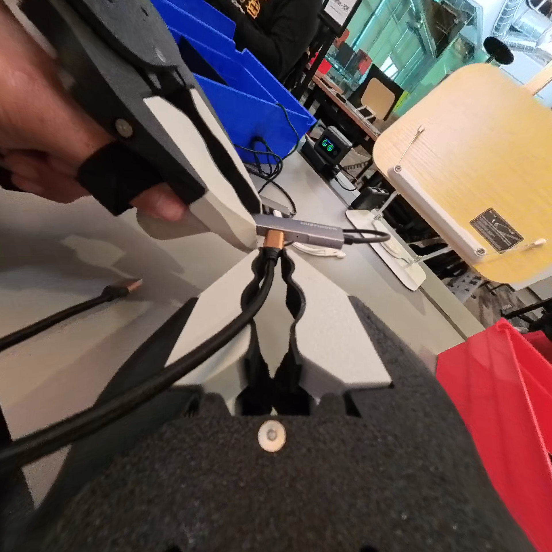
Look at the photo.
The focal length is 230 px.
Question: How far does the camera sit from the spot at pixel (x=479, y=427) (mm)? Leave out the unit.
Answer: 214

Question: What's the depth of the orange plug near (x=272, y=239) in this frame (mm)? Leave out the unit.
Answer: 143

Question: Depth to the spot at pixel (x=111, y=334), please. Use mm. Leave out the unit.
Answer: 155

Question: Which is farther out, the spot at pixel (x=498, y=468) or the spot at pixel (x=313, y=6)?
Answer: spot at pixel (x=313, y=6)

Question: I need to know: is the spot at pixel (x=103, y=456) nearer the camera than the spot at pixel (x=184, y=205) is?
Answer: yep

Question: From where this photo was taken, how far away is the spot at pixel (x=534, y=337) (mm)? Leave out the unit.
Answer: 3162

